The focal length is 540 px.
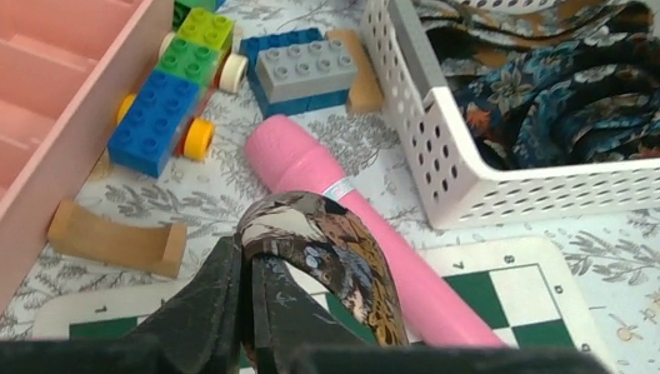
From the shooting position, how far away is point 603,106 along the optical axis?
411mm

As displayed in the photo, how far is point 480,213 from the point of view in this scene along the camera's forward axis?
0.354 meters

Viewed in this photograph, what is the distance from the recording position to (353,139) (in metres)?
0.396

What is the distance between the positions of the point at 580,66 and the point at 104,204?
34.7cm

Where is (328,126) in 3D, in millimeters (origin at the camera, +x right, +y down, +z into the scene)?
(-3, -44, 396)

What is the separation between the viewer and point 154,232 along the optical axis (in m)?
0.309

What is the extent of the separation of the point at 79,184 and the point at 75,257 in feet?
0.149

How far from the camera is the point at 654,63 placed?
380 millimetres

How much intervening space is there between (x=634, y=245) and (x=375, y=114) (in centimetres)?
20.1

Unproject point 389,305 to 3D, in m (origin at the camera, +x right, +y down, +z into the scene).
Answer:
(0.015, 0.030, 0.141)

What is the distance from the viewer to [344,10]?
0.464m

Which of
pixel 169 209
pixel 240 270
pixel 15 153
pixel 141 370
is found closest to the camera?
pixel 141 370

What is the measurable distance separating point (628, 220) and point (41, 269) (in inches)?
15.70

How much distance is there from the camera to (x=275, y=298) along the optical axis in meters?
0.097

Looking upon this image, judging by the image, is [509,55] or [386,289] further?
[509,55]

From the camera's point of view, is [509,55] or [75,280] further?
[509,55]

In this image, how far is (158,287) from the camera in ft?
1.005

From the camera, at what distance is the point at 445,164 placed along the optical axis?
1.107 ft

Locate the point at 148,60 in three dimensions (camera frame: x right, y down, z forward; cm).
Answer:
(-12.4, -8.6, 35.2)

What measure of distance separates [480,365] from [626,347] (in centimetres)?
38.1

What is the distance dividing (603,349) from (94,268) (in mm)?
314

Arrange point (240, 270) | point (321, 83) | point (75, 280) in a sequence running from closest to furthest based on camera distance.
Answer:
1. point (240, 270)
2. point (75, 280)
3. point (321, 83)

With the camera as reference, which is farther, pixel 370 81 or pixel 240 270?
pixel 370 81
